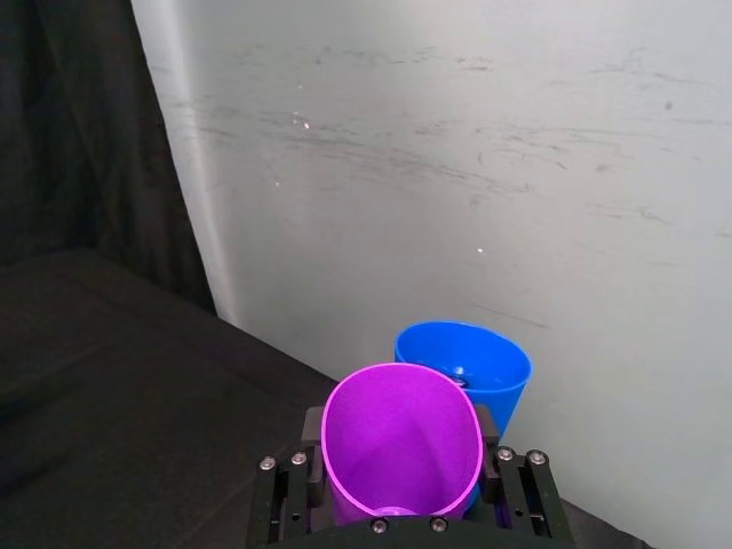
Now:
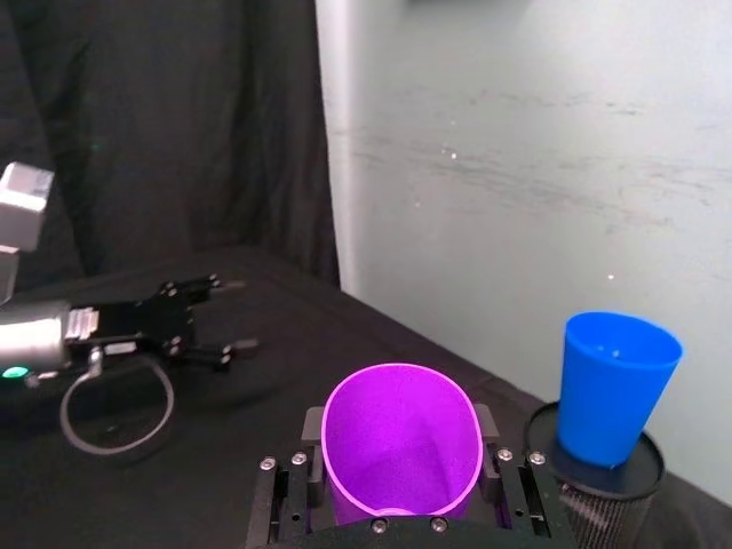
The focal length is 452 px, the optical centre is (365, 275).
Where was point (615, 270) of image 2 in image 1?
[484, 243]
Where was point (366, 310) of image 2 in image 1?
[207, 322]
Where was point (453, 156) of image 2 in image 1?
[306, 126]
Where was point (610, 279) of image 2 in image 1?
[480, 253]
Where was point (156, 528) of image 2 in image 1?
out of view
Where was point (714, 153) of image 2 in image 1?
[565, 111]
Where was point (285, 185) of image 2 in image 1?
[119, 172]
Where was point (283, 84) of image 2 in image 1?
[90, 46]
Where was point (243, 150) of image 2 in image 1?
[48, 133]
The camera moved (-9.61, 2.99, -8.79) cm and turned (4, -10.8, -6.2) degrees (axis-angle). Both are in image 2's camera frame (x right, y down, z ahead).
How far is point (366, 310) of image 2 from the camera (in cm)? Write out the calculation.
Same point in image 1: (207, 322)
Lens distortion: small
Without the rotation = (207, 322) rotated by (-4, 10.8, 6.2) degrees = (291, 339)
Shift in x = 291 - 366 = -75 px
Pixels from centre = 291 - 365 = -74 px
Depth = (focal length * move right - pixels from centre * move ahead) / shift = (452 * (-9.61) - (-74) * (-8.79)) / (-75) = (-4343.72 - 650.46) / (-75) = -4994.18 / (-75) = 66.6 cm
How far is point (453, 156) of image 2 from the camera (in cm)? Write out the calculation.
Same point in image 1: (306, 126)
Lens distortion: small
Without the rotation = (306, 126) rotated by (-4, 10.8, 6.2) degrees = (406, 160)
Shift in x = 406 - 453 = -47 px
Pixels from centre = 406 - 365 = 41 px
Depth = (focal length * move right - pixels from centre * move ahead) / shift = (452 * (-9.61) - 41 * (-8.79)) / (-47) = (-4343.72 - (-360.39)) / (-47) = -3983.33 / (-47) = 84.8 cm
